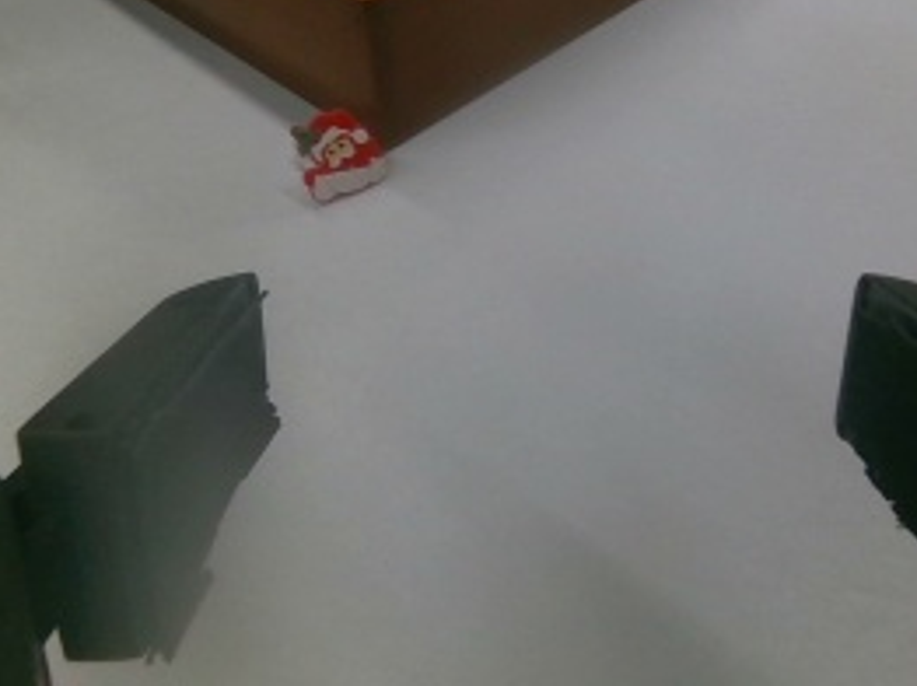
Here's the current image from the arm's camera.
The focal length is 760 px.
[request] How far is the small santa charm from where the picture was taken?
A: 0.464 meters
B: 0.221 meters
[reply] B
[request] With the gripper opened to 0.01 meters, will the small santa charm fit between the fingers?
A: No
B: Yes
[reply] A
